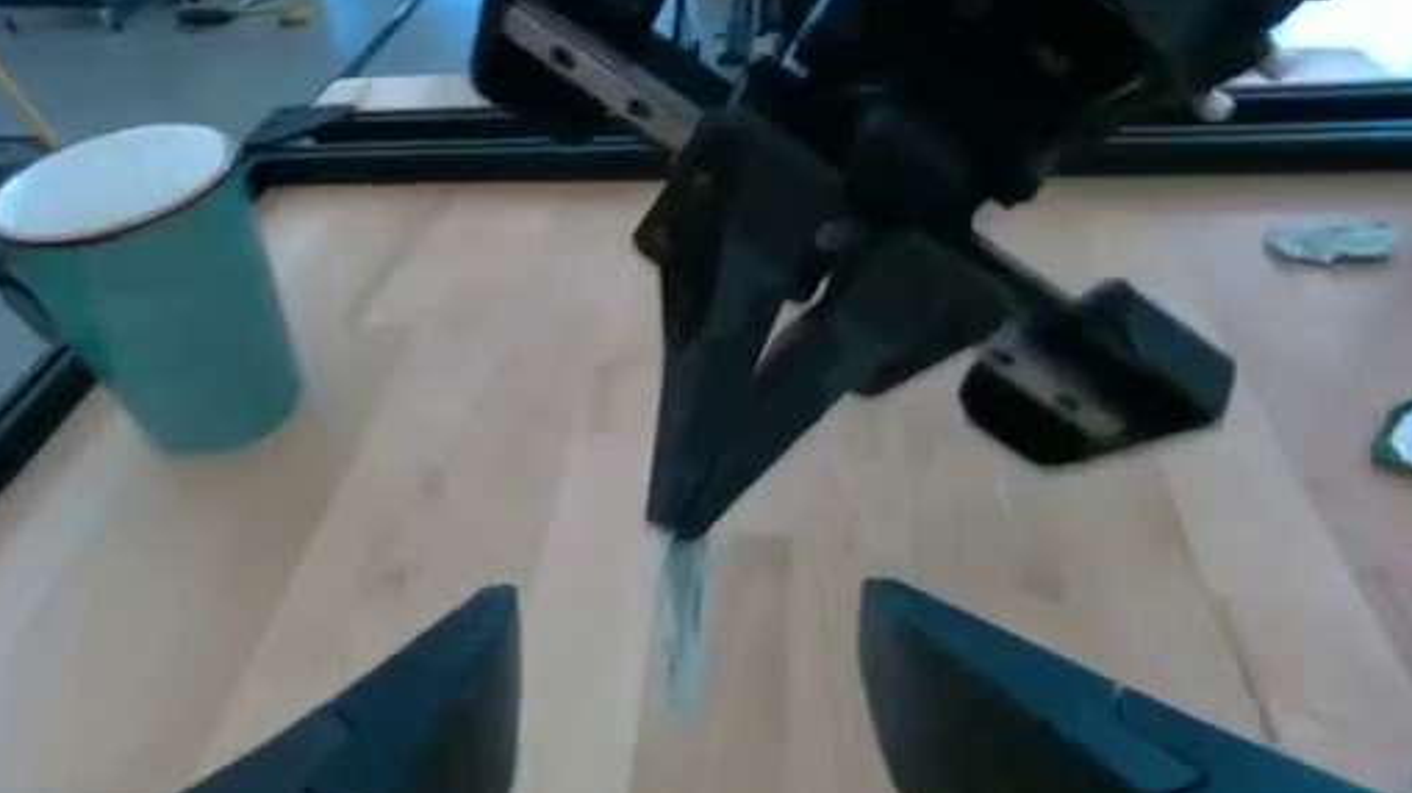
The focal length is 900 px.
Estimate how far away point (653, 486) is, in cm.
17.8
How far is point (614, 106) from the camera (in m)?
0.21
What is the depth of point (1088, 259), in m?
0.44
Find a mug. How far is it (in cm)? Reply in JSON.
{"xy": [123, 220], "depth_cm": 31.5}
